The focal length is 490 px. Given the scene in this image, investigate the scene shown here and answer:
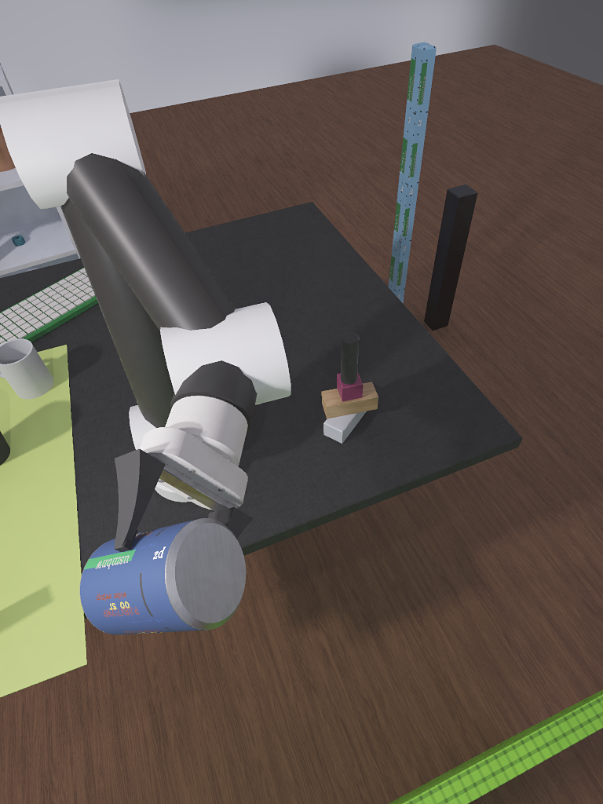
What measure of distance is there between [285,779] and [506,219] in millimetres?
2854

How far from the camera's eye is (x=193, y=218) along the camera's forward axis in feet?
9.957

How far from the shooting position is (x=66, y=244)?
1.551m

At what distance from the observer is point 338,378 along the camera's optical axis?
0.760 m

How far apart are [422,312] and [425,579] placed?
1297 mm

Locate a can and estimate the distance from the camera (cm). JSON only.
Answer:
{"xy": [166, 580], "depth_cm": 31.3}

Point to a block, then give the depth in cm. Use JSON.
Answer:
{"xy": [349, 406], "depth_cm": 77.6}

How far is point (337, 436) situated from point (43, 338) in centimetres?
65.5

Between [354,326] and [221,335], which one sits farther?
[354,326]

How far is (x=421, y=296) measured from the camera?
2.416m

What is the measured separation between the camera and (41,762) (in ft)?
4.093

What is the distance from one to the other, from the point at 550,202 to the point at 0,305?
3.010 m

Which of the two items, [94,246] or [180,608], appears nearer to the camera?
[180,608]

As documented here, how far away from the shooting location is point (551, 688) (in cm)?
129.8

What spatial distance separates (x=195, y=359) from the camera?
1.477ft

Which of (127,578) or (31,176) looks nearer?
(127,578)

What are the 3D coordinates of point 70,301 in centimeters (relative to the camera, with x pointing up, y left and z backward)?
(21.8, 50.1, -106.2)

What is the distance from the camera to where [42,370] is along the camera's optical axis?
2.897ft

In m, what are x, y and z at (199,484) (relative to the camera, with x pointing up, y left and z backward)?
(-0.070, 0.086, -0.416)
